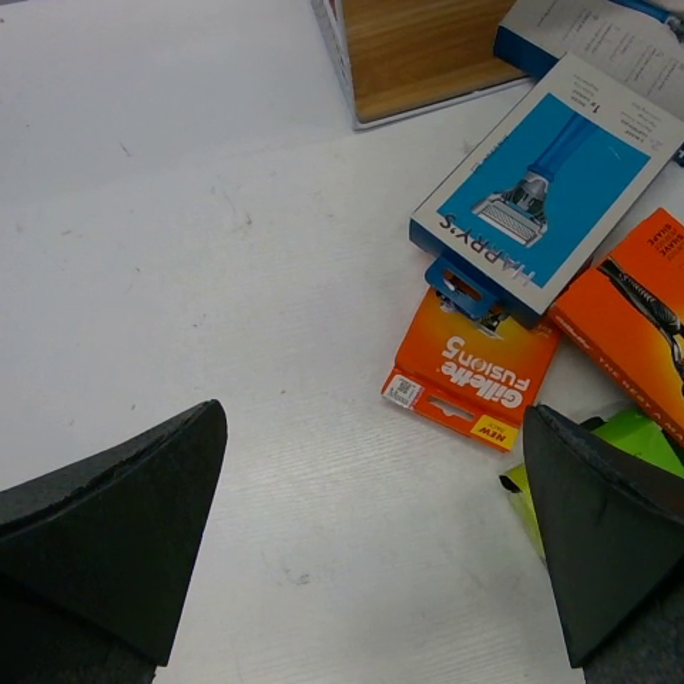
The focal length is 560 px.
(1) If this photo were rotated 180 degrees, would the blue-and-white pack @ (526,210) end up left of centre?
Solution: yes
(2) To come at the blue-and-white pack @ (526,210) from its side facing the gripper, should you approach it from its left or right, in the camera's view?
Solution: left
